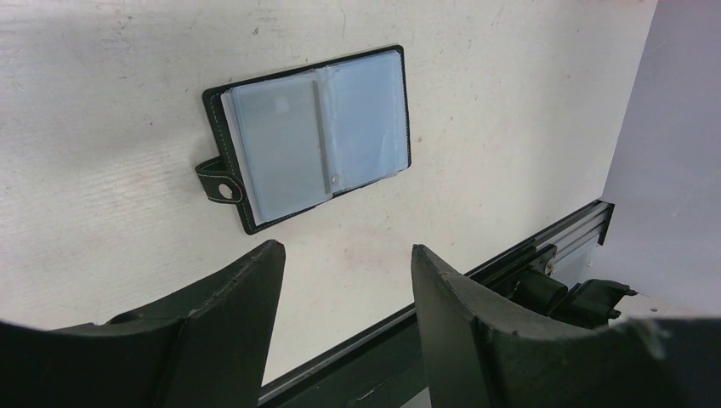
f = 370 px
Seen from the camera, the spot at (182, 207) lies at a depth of 23.4 centimetres.
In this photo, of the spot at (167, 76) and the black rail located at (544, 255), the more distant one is the black rail located at (544, 255).
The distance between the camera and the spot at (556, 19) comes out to 40.4 centimetres.
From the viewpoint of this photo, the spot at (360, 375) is 41.2 centimetres away.
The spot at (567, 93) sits 47.4 centimetres from the camera.
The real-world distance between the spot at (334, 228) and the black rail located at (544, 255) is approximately 43.2 centimetres.
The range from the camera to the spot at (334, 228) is 31.6 centimetres.
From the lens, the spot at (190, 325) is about 7.0 centimetres away.
